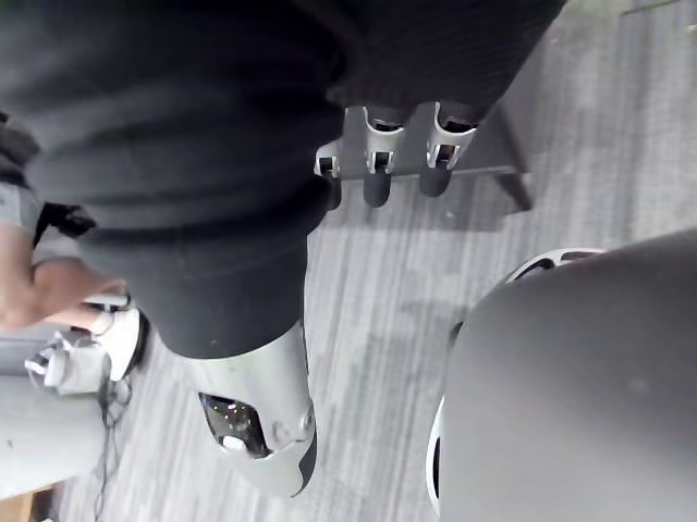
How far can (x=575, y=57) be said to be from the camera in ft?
1.853

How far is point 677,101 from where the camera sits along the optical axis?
472 millimetres

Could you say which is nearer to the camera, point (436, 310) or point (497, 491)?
point (497, 491)

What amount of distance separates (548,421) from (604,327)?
22 mm

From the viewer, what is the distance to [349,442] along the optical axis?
2.137 ft

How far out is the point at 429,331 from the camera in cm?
60.2

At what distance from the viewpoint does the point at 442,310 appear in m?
0.595

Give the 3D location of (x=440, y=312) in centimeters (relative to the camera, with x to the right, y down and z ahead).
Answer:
(18.4, 7.2, 59.7)

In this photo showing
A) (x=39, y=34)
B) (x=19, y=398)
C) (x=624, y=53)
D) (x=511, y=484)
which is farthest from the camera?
(x=19, y=398)

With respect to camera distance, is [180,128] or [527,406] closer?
[180,128]

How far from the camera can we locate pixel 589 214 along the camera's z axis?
505 millimetres

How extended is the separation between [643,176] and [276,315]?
0.642 meters

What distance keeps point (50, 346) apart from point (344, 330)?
1296 mm

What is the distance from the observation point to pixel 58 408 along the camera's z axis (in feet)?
3.951

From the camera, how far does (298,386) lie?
0.069 meters

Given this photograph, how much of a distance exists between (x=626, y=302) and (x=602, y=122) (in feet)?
2.103

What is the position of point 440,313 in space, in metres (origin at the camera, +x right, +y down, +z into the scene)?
(0.184, 0.074, 0.596)

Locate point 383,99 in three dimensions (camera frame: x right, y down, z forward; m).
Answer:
(0.008, -0.031, 0.058)

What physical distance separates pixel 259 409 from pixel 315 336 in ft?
2.281

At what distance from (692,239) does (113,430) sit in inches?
62.42

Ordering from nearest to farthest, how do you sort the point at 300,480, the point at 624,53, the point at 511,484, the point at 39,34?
the point at 39,34, the point at 511,484, the point at 300,480, the point at 624,53

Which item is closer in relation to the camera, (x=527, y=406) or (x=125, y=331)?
(x=527, y=406)

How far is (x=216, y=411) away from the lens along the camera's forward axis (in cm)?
7.0
